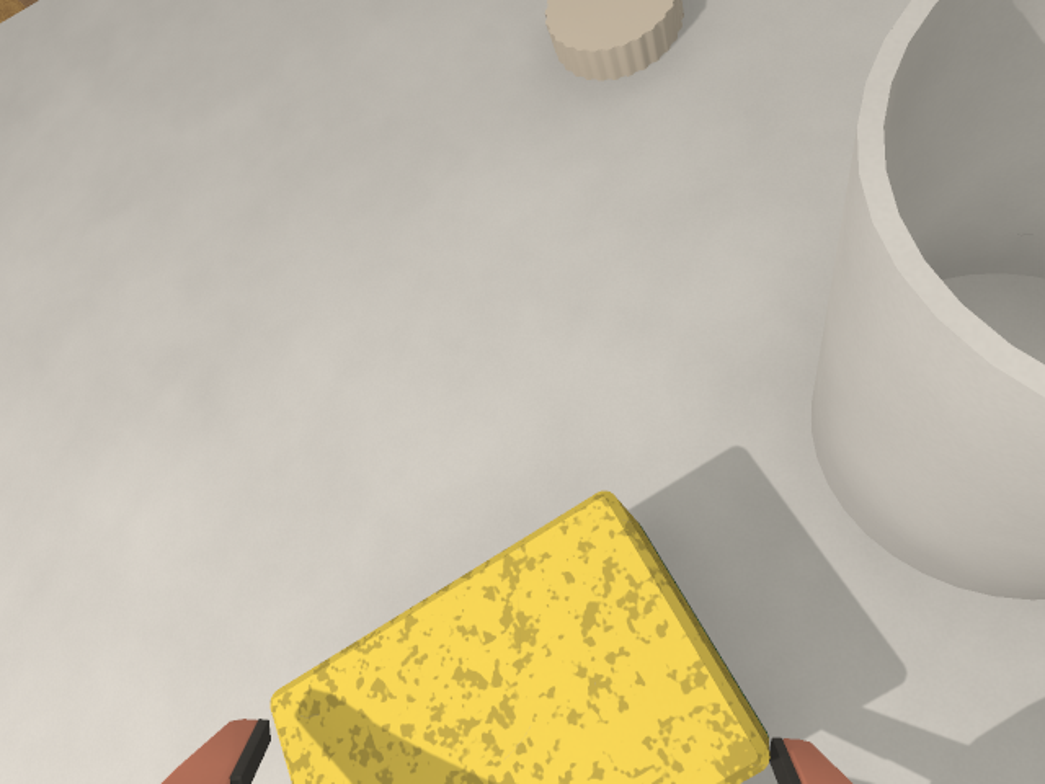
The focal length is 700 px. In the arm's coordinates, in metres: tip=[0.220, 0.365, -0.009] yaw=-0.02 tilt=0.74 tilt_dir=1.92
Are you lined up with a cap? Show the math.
Cap: pixel (611, 35)
Where the gripper would land if it went straight down: (552, 728)
Offset right in the picture ≈ 0.017 m
Offset up in the picture ≈ 0.208 m
Picture right, in the arm's axes = (cos(yaw), sin(yaw)) = (cos(-0.02), sin(-0.02)) = (1.000, -0.020)
Picture up, in the arm's axes = (-sin(yaw), cos(yaw)) = (0.020, 1.000)
Move = offset right × picture right + offset up × picture up = 0.017 × (1.000, -0.020) + 0.208 × (0.020, 1.000) = (0.021, 0.208) m
Goal = tip + move = (0.220, 0.365) + (0.021, 0.208) = (0.241, 0.573) m
Distance to move = √(0.021² + 0.208²) = 0.209 m
Lined up (within 0.02 m)? 0.209 ≥ 0.02, so no
